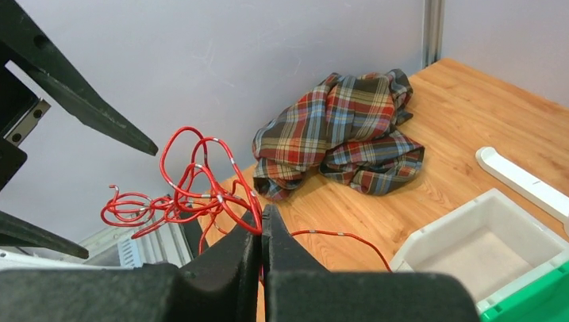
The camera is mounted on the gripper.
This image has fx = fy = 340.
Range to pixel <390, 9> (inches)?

It's about 29.7 in away.

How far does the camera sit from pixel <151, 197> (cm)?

73.9 cm, roughly.

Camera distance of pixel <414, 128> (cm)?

I'd say 70.9 cm.

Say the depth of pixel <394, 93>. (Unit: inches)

Maybe 27.7 in.

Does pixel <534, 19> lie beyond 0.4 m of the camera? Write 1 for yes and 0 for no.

1

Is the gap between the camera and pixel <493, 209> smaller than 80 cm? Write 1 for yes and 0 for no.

1

